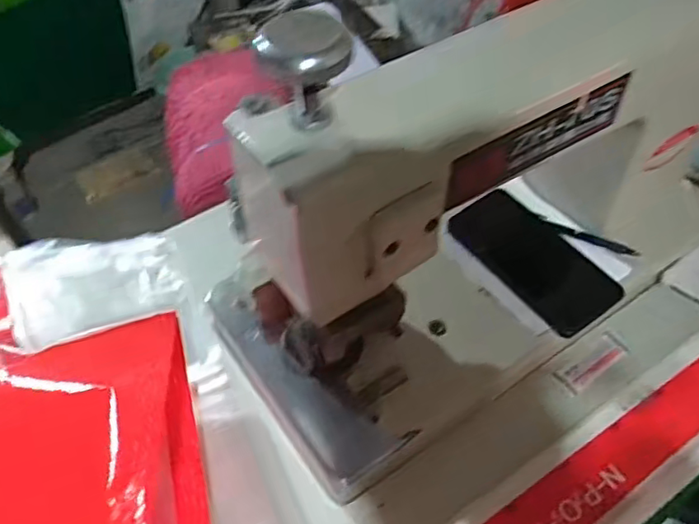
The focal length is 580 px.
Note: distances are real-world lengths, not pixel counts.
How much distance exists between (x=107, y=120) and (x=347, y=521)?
171.3cm

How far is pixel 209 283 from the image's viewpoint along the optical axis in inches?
27.41

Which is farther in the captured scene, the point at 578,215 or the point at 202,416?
the point at 578,215

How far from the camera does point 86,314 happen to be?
0.594m

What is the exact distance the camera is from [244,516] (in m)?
0.477

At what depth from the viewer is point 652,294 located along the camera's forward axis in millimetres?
609

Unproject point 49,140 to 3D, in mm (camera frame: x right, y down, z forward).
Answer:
(-958, -381, 1843)

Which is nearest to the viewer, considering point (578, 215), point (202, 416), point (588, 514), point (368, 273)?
point (368, 273)

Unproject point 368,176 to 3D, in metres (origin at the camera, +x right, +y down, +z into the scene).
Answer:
(0.010, -0.047, 0.338)

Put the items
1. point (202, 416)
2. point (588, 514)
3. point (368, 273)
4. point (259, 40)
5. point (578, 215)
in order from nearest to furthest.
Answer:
1. point (259, 40)
2. point (368, 273)
3. point (588, 514)
4. point (202, 416)
5. point (578, 215)

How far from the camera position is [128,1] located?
1.598 meters

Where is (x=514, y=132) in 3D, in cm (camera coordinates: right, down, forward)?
(10.8, -8.4, 39.7)

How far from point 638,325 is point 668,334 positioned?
28 mm

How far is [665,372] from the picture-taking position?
0.560 metres

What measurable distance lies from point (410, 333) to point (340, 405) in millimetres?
88

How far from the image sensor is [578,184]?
0.591 meters

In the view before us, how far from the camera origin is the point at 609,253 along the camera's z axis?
0.577 meters

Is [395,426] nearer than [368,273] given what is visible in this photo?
No

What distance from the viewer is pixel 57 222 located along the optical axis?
1920mm

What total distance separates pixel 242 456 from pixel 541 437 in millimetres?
280

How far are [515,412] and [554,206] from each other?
218 millimetres

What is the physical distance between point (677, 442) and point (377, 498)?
288mm

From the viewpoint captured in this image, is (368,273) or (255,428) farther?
(255,428)
